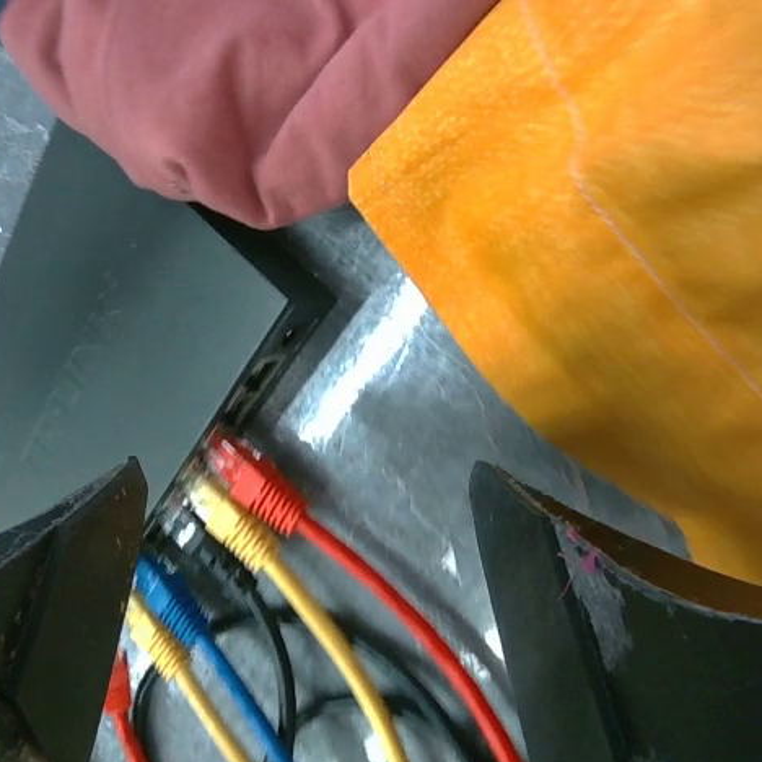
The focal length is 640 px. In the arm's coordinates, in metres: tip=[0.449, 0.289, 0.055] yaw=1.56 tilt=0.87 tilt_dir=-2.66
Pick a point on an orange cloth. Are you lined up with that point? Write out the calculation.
Orange cloth: pixel (606, 188)
Spot straight below the gripper: (374, 450)
Error right in the image ≈ 0.062 m
Error up in the image ≈ 0.059 m
Image right, in the arm's axes = (cos(yaw), sin(yaw)) = (cos(1.56), sin(1.56)) = (0.011, 1.000)
Image up, in the arm's axes = (-sin(yaw), cos(yaw)) = (-1.000, 0.011)
Move = error right * image right + error up * image up = 0.062 * (0.011, 1.000) + 0.059 * (-1.000, 0.011) = (-0.058, 0.063) m
New position = tip + move = (0.449, 0.289) + (-0.058, 0.063) = (0.391, 0.352) m
Length of the move = sqrt((-0.058)^2 + 0.063^2) = 0.086 m
Lined up (within 0.02 m)? 0.086 >= 0.02, so no
